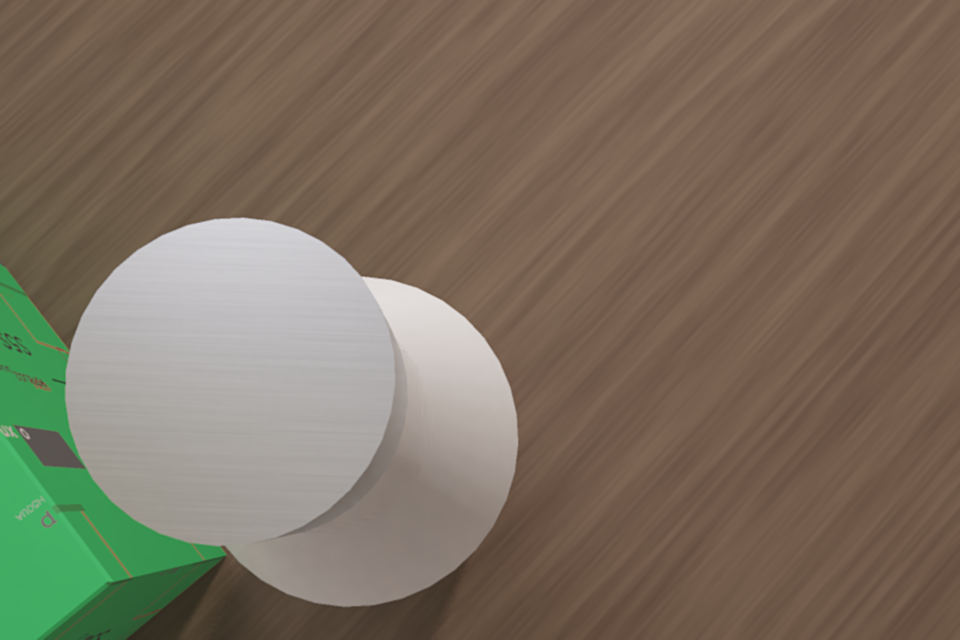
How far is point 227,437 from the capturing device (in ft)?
0.294

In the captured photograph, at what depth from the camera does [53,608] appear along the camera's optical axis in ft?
0.698

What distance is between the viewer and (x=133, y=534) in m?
0.248

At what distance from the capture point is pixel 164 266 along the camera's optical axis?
0.092 m

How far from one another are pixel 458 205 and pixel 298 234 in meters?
0.242

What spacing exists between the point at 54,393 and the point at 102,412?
203 mm

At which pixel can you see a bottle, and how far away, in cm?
(292, 412), 9.0 cm

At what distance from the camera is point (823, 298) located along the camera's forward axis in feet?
1.076

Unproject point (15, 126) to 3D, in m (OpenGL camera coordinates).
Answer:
(-0.157, 0.066, -0.337)

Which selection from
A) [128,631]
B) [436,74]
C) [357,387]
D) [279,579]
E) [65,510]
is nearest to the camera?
[357,387]

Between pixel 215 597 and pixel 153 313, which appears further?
pixel 215 597

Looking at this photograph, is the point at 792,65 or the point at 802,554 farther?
the point at 792,65

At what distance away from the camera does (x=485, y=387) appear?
170 mm

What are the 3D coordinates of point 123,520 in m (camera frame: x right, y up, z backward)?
(-0.089, -0.050, -0.249)

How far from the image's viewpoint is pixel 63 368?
0.989 feet

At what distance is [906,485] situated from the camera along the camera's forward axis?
1.041 ft

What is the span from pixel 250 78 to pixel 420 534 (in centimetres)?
22.9

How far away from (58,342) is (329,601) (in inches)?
7.27
